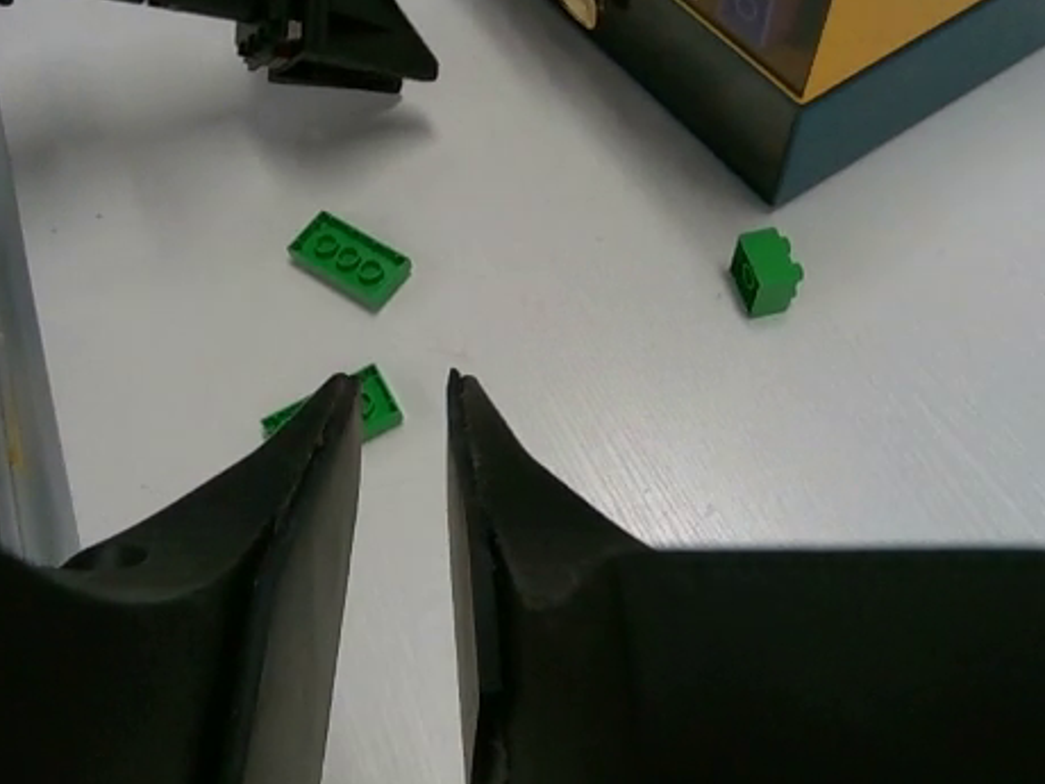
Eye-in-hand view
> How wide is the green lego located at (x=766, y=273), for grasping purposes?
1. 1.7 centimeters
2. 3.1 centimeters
2
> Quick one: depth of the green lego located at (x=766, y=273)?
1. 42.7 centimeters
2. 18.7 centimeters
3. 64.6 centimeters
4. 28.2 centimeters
1
